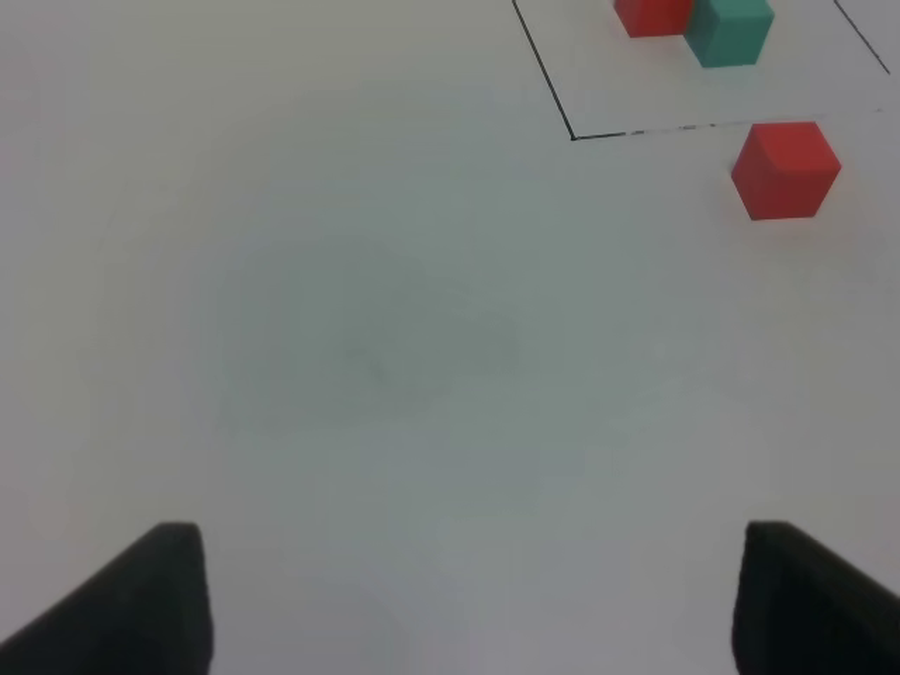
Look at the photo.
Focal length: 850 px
**Question:** Please identify which of the cube at (726, 34) and the red block at (785, 172) is nearest the camera.
**Answer:** red block

**Question:** teleop here, will the red block at (785, 172) fit between the pads at 3 cm open?
**Answer:** No

**Question:** Q: distance between the cube at (726, 34) and the red block at (785, 172) in cm? Number only.
**Answer:** 14

